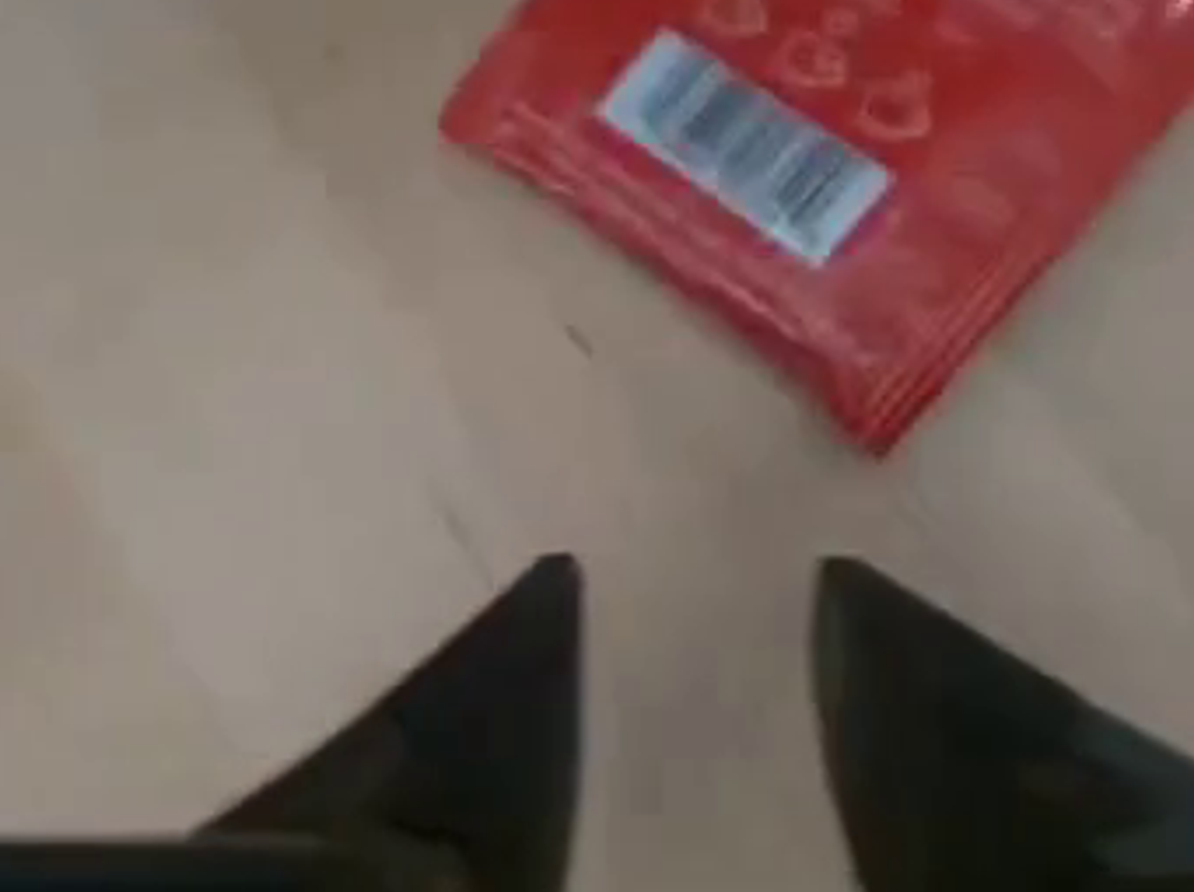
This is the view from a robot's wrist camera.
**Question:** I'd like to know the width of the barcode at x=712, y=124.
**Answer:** 0.012 meters.

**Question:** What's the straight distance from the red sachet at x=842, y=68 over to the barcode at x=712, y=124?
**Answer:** 0.015 meters.

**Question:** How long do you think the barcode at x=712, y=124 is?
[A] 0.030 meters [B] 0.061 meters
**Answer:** A

